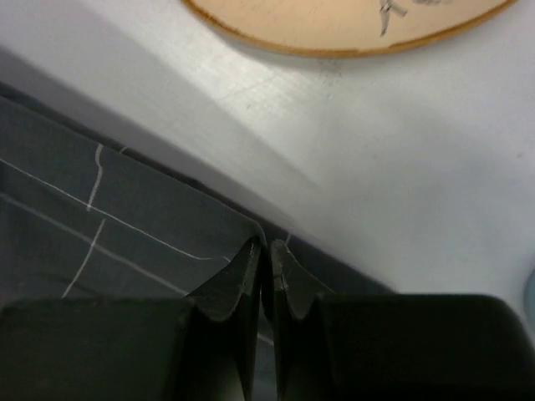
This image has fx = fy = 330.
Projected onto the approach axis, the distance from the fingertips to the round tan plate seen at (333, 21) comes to 3 inches.
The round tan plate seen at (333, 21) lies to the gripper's right.
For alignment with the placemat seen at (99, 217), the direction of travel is left.
